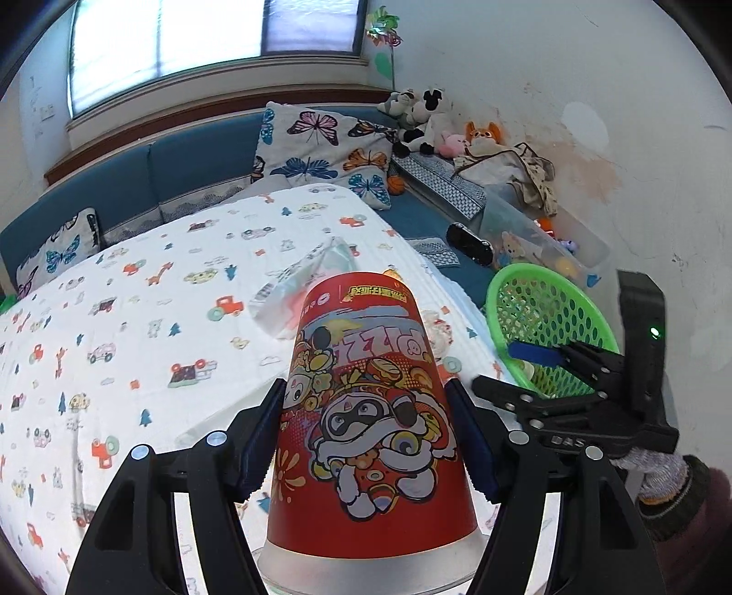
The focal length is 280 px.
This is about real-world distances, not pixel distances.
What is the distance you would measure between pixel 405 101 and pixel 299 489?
1.45 metres

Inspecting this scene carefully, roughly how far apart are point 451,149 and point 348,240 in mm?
910

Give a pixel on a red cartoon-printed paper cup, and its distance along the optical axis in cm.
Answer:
[371,412], 7.9 cm

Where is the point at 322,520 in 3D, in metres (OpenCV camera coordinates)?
(-0.011, 0.055, 0.058)

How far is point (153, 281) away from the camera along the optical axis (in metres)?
0.31

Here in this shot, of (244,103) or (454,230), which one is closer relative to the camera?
(454,230)

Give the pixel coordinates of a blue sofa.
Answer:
[137, 183]

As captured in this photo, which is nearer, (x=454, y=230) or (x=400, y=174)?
(x=454, y=230)

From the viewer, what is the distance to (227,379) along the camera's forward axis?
24.4cm

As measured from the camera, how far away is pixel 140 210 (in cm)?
83.9

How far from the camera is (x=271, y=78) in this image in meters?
1.22

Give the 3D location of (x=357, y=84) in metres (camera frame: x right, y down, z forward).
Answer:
(-0.051, -1.546, 1.458)

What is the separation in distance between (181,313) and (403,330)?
0.30m

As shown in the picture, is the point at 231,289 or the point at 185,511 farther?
the point at 231,289

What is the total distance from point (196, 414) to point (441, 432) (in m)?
0.23

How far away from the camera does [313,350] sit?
10.1 cm

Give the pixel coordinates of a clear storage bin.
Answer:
[549, 238]

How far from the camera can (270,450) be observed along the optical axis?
0.08 meters

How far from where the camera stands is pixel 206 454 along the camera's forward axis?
62 mm

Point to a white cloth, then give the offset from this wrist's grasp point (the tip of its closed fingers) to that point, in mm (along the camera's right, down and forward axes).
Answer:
(137, 321), offset (-285, -23, 139)

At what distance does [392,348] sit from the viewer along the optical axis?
97 mm

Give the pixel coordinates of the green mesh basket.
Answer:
(549, 339)
